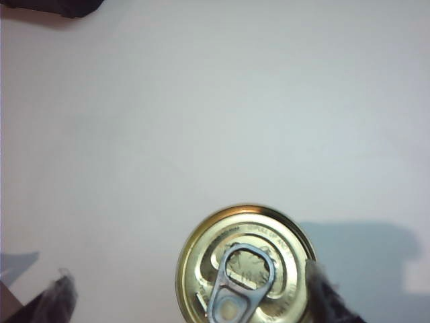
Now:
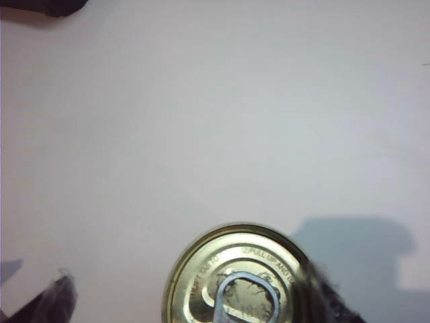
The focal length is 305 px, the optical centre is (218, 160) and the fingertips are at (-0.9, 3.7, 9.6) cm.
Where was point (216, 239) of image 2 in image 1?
[227, 218]
